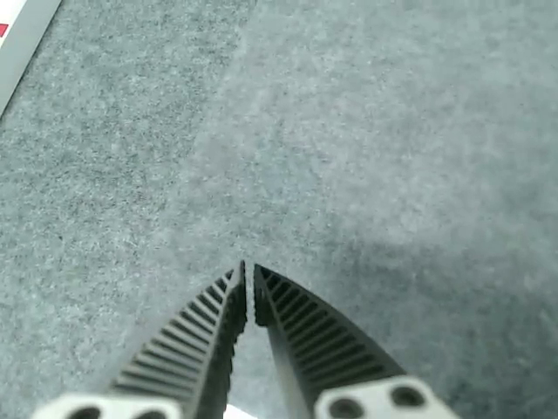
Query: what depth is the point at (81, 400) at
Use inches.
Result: 2.9 inches
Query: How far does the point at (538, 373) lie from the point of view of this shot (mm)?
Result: 154 millimeters
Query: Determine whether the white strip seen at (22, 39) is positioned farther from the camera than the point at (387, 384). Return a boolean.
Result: true
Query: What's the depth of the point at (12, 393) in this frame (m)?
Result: 0.193 meters
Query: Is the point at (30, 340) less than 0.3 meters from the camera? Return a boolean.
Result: true
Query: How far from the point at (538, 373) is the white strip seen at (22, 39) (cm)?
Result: 33.2 centimeters
